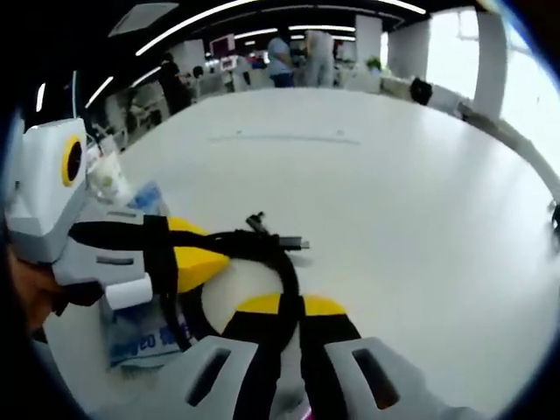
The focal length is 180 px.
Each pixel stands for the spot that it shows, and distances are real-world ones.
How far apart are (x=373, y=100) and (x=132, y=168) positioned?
2.557 ft

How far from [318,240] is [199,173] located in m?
0.20

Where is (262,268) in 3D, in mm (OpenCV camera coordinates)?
(-22, 44, 143)

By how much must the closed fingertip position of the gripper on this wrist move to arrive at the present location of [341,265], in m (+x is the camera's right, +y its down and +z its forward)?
(0.030, -0.014, 0.011)

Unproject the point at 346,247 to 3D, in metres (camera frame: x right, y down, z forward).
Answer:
(0.048, 0.029, 0.149)

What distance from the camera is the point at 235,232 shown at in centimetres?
15.1

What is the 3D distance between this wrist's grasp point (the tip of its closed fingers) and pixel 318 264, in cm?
2.3

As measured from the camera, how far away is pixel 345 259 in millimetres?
142

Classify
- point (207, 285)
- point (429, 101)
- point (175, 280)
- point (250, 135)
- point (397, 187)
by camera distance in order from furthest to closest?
point (429, 101), point (250, 135), point (397, 187), point (207, 285), point (175, 280)

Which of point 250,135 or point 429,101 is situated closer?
point 250,135

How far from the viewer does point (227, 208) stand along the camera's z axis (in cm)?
19.1

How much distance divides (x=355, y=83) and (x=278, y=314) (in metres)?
3.36

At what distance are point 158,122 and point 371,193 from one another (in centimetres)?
449.7

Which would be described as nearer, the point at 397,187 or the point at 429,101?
the point at 397,187

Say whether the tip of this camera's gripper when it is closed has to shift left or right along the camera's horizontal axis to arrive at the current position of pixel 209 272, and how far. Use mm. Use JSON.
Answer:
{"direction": "left", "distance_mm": 67}

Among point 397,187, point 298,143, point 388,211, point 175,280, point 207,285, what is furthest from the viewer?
point 298,143

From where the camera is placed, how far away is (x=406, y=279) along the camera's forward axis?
0.12 meters

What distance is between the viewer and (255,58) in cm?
247.9

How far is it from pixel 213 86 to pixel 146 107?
1.97 meters

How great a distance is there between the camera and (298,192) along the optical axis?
201 mm

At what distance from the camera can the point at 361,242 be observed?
15.1 cm

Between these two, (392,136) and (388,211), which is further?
(392,136)

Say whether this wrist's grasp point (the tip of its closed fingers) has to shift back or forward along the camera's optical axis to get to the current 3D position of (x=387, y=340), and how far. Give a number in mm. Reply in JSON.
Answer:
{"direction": "back", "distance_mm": 35}

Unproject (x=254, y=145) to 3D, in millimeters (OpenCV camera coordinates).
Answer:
(-58, -112, 290)

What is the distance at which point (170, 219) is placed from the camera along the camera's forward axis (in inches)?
5.24

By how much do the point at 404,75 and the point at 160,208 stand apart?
550.4 cm

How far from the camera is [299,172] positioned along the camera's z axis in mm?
226
